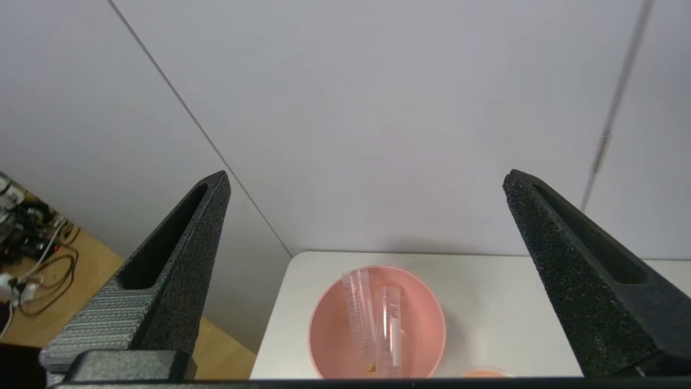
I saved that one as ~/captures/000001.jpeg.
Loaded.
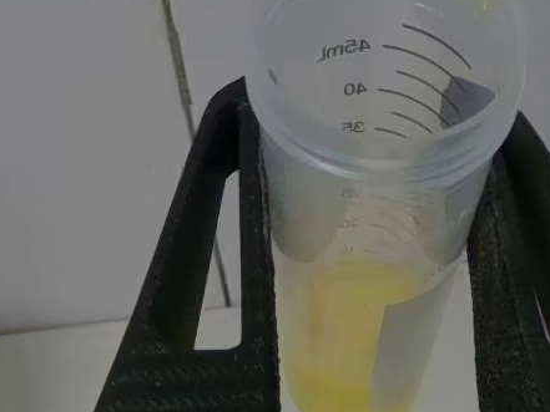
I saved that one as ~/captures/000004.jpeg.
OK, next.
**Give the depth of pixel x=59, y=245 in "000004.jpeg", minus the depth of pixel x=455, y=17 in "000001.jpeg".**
20.8 cm

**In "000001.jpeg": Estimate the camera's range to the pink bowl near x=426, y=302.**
about 39.5 cm

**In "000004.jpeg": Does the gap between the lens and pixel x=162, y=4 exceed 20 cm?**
yes

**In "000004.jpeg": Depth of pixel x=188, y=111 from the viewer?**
about 40.6 cm

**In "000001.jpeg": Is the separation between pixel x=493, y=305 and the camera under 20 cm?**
no

